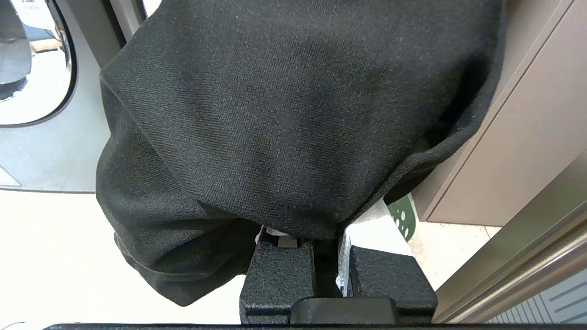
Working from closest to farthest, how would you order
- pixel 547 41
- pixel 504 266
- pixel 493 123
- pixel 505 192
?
pixel 504 266, pixel 547 41, pixel 493 123, pixel 505 192

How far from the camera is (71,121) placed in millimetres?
700

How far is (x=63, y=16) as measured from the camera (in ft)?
1.734

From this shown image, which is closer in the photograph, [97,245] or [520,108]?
[520,108]

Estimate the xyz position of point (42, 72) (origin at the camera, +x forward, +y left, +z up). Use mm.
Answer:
(603, 511, 192)

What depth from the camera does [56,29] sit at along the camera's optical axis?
1.778ft

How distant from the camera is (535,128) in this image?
59.2cm

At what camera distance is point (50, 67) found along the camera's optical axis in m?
0.595

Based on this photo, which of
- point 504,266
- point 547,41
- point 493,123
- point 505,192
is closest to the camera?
point 504,266

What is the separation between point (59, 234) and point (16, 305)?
0.190 metres

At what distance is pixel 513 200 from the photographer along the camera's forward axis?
760mm

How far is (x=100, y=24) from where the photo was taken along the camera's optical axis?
557mm

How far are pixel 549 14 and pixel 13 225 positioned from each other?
1.334 meters

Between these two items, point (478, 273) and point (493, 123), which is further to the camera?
point (493, 123)

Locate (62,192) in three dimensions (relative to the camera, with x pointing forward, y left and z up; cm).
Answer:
(90.7, 70.9, -8.4)

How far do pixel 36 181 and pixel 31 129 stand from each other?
235mm

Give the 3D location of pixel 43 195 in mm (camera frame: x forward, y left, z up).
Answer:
(918, 776, -92)

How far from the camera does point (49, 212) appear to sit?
878 mm

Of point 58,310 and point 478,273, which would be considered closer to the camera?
point 478,273

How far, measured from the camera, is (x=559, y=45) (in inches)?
18.65

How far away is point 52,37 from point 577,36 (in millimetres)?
912

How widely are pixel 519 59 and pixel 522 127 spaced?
0.158 metres
